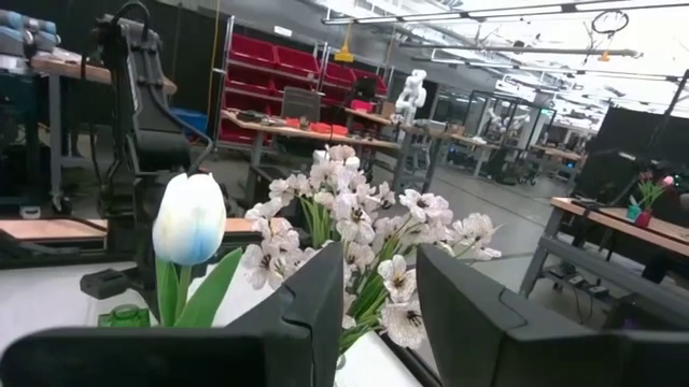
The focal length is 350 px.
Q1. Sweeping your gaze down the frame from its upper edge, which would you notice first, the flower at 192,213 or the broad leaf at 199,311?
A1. the flower

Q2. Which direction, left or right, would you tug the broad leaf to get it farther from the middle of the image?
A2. left

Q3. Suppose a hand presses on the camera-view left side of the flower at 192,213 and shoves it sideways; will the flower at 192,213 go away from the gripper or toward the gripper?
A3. toward the gripper

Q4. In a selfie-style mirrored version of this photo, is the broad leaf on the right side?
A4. yes

